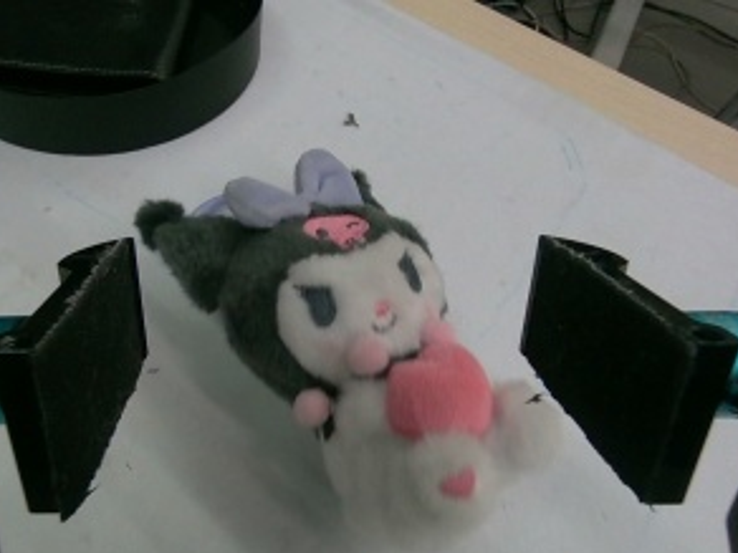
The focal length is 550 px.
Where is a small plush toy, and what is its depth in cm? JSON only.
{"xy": [312, 268], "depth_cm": 14.3}
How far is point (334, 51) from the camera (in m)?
0.28
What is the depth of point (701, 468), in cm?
17.9
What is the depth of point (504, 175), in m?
0.24
